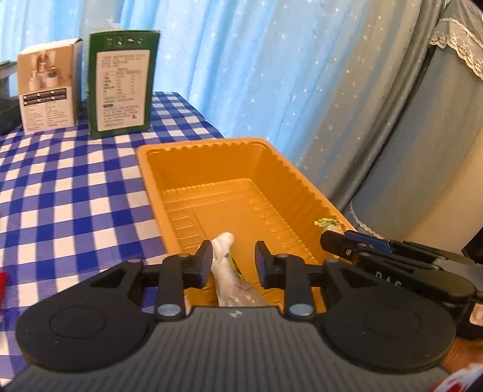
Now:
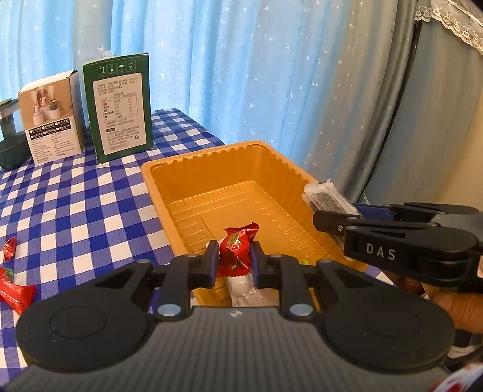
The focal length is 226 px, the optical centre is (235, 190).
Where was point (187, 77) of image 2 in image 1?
[193, 62]
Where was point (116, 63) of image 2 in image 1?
[125, 37]
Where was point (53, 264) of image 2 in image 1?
[33, 245]
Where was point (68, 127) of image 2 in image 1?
[64, 97]
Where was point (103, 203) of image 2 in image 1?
[91, 182]
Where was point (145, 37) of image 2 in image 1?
[157, 15]
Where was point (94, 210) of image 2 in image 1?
[80, 190]
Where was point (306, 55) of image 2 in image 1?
[315, 59]
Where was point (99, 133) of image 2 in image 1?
[95, 107]
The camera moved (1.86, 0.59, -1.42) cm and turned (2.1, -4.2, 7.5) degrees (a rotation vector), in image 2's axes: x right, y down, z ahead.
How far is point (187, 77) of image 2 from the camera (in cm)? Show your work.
Match in image 1: (193, 62)
Lens distortion: too large to triangulate
Depth ≈ 65.0 cm
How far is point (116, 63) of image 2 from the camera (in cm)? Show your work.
Match in image 1: (125, 37)
Lens distortion: too large to triangulate
Depth ≈ 30.6 cm
